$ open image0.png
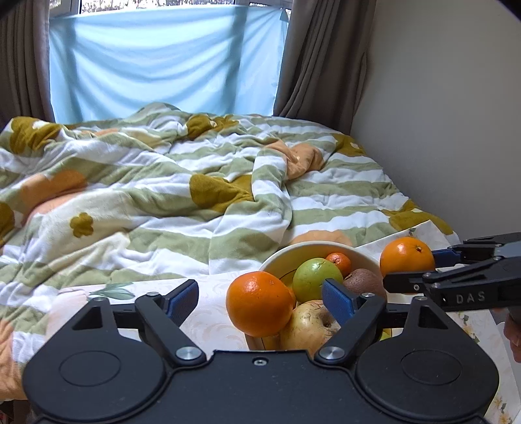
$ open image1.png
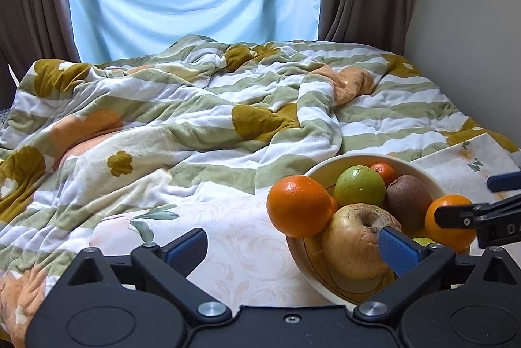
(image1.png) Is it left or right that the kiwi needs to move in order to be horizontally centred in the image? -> left
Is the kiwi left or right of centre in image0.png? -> right
